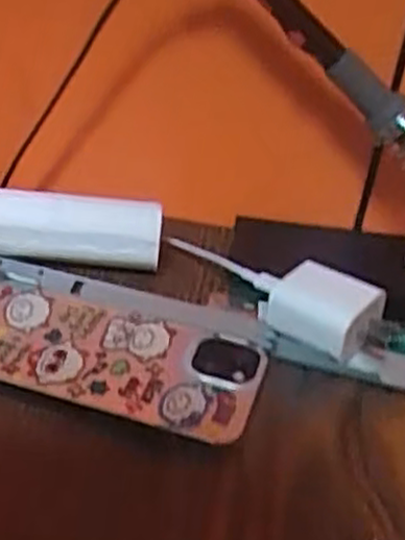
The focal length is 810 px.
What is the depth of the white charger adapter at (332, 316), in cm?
38.7
